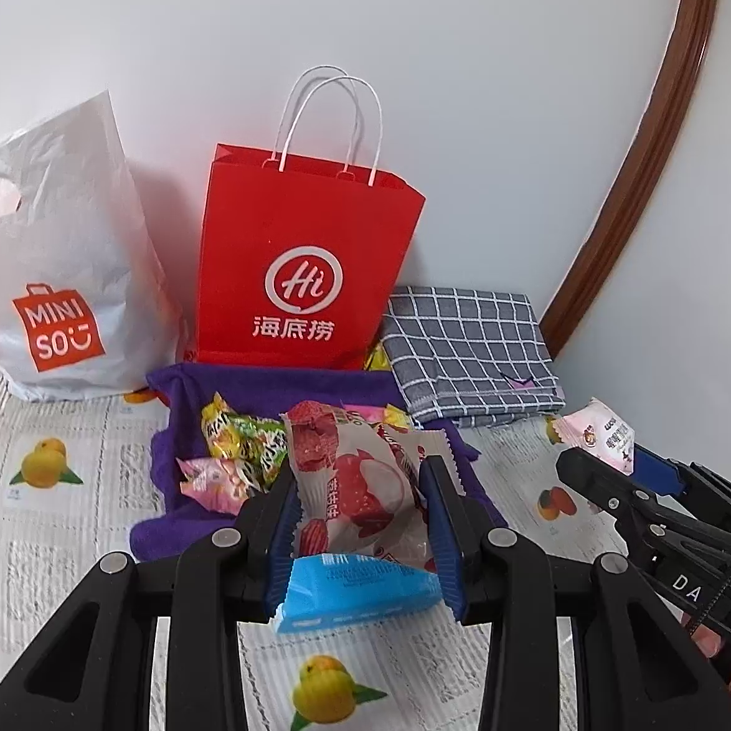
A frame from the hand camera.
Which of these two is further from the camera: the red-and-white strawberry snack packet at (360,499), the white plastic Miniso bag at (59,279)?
The white plastic Miniso bag

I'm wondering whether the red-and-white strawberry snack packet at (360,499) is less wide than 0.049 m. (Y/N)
Y

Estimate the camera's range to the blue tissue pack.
About 0.255 m

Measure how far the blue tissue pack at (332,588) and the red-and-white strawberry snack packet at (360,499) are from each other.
About 0.209 m

